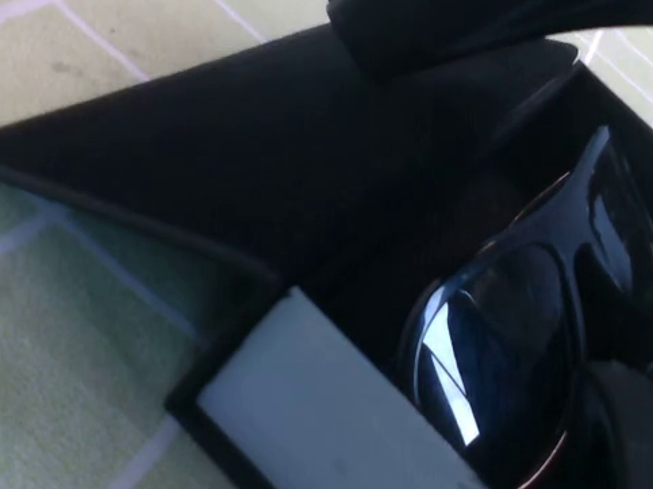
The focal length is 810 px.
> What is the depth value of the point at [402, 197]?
From the viewpoint of this photo, the point at [402, 197] is 0.167 meters away.
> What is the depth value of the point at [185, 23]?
From the viewpoint of this photo, the point at [185, 23] is 0.202 meters away.
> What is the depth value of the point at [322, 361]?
From the viewpoint of this photo, the point at [322, 361] is 0.116 meters away.
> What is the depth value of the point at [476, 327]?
From the viewpoint of this photo, the point at [476, 327] is 0.146 meters away.
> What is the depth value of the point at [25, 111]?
From the viewpoint of this photo, the point at [25, 111] is 0.154 meters away.
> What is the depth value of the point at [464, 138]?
From the viewpoint of this photo, the point at [464, 138] is 0.182 meters away.
